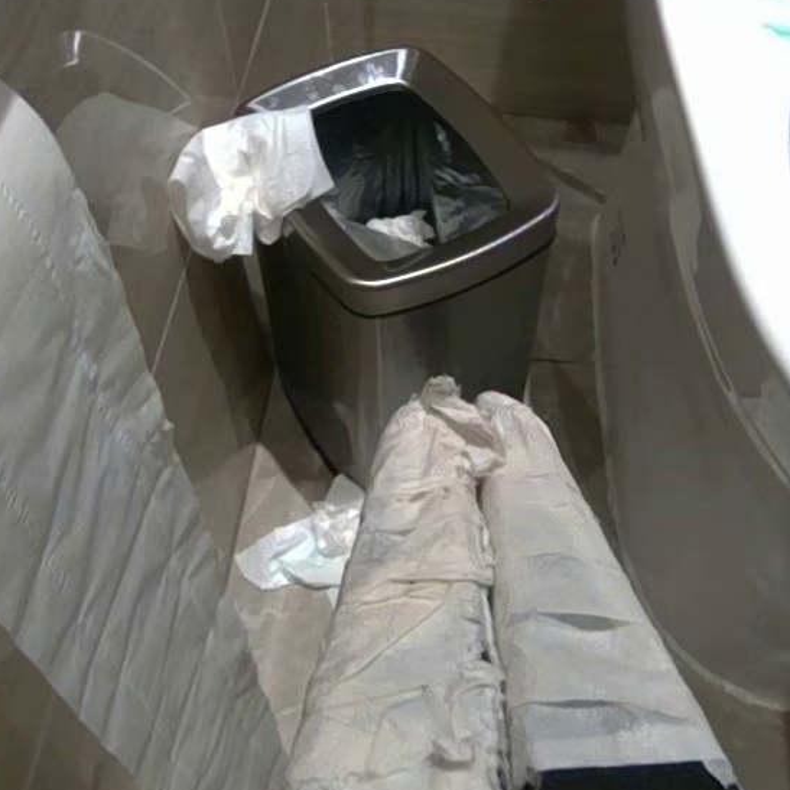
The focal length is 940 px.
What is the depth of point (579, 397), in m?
0.95
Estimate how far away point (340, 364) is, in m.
0.73
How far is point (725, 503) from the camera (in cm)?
53.8
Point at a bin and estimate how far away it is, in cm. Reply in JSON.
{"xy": [392, 314], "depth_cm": 64.6}
